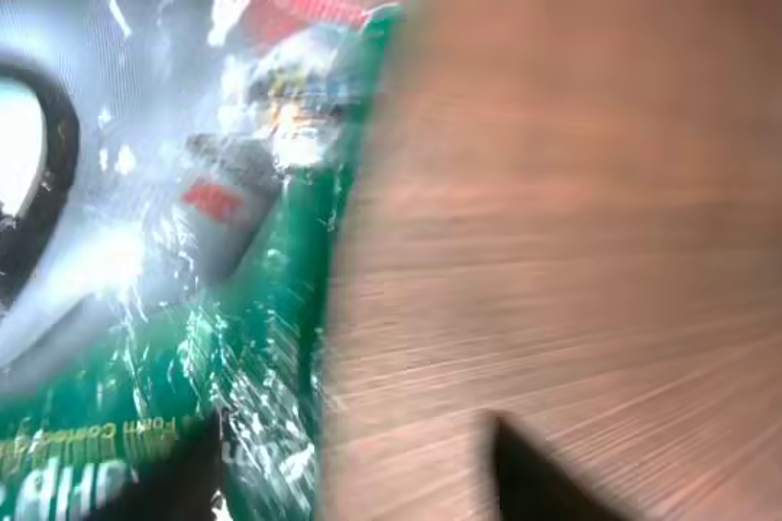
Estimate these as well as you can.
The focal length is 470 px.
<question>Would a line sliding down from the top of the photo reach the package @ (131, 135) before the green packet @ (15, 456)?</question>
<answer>Yes</answer>
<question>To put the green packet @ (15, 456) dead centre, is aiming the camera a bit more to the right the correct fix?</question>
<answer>No</answer>
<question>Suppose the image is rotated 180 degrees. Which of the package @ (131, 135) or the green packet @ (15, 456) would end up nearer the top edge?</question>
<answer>The green packet</answer>
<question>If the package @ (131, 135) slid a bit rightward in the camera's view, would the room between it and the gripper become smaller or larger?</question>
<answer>Smaller</answer>
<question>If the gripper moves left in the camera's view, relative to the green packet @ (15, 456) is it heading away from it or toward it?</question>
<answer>Toward it</answer>
